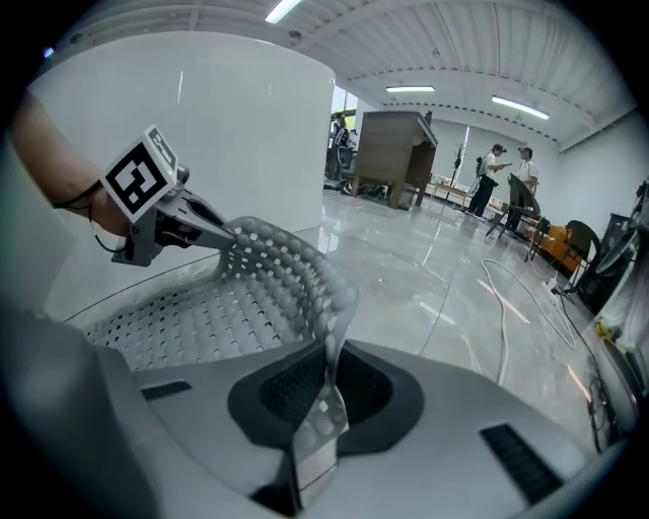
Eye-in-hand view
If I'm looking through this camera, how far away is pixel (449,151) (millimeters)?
3004 millimeters

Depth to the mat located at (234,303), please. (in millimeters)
232 millimeters

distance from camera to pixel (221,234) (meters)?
0.19 meters

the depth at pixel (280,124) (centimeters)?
31 centimeters

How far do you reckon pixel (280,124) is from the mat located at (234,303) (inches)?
18 inches

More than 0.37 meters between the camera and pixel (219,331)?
no

